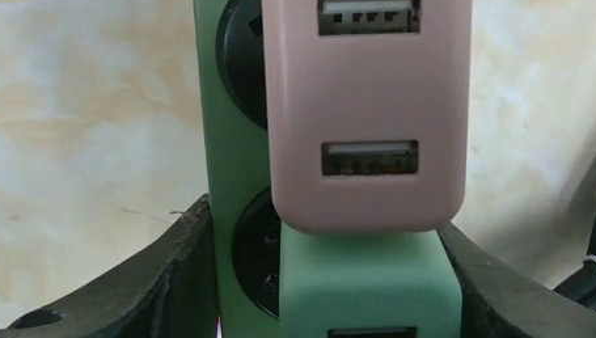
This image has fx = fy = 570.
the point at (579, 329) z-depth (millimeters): 67
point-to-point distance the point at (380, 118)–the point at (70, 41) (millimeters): 107
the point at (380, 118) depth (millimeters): 73
